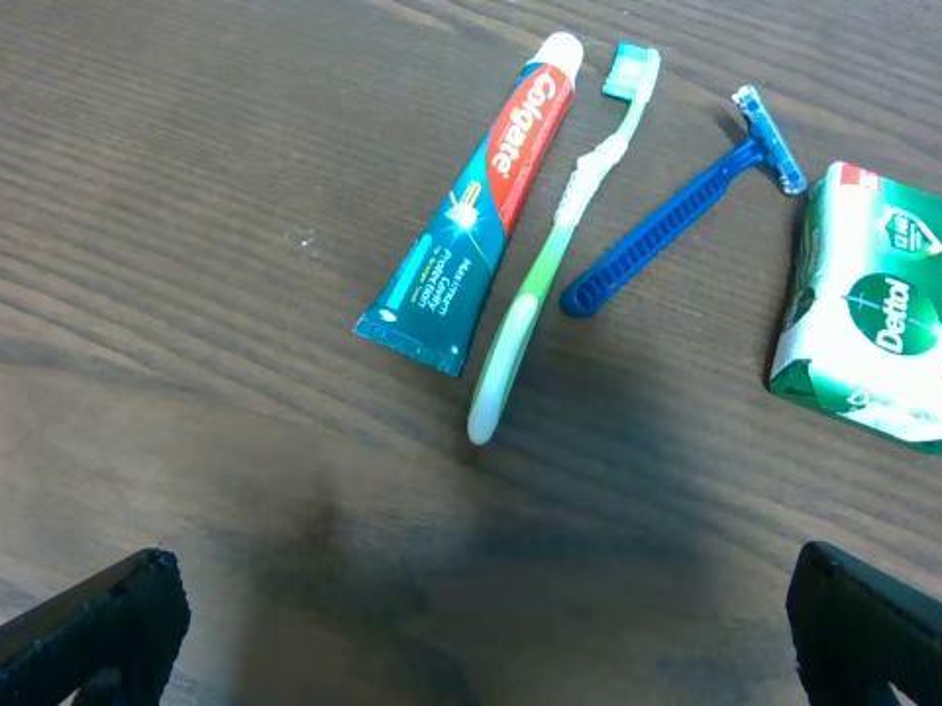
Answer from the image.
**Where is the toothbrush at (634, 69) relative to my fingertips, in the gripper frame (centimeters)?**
7 centimetres right / 6 centimetres up / 21 centimetres forward.

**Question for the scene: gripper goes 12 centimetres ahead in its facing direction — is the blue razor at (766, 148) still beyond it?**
Yep.

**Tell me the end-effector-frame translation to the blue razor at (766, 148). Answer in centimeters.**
11 centimetres right / 4 centimetres up / 18 centimetres forward.

